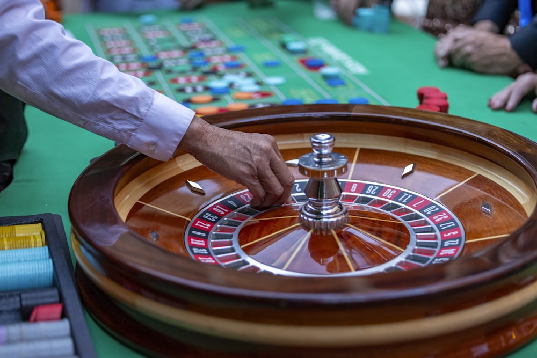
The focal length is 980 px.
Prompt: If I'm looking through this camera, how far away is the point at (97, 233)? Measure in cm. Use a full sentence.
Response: Measured from the camera, the point at (97, 233) is 151.8 centimeters away.

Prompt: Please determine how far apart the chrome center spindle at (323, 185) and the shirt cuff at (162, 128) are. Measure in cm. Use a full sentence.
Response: The vector from the chrome center spindle at (323, 185) to the shirt cuff at (162, 128) has a length of 30.5 centimeters.

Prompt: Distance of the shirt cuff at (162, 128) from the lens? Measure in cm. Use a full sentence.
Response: Along the camera's viewing axis, the shirt cuff at (162, 128) is 174.5 centimeters out.

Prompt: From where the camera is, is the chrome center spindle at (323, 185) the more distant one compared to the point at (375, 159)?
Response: No.

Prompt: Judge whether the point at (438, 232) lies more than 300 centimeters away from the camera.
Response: No.

